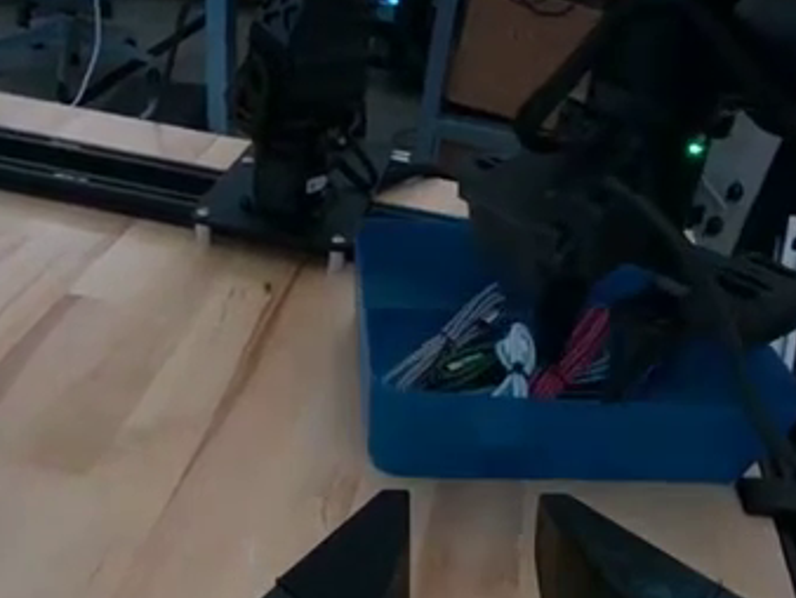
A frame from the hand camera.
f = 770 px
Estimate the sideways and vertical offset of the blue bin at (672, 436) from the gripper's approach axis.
In the gripper's own frame, pointing the fingers straight at the blue bin at (672, 436) calls for a shift of 0.140 metres right and 0.113 metres down.

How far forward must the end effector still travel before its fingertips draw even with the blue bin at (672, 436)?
Moving straight along its axis, the tool tip reaches the level of the blue bin at (672, 436) after 0.307 metres.

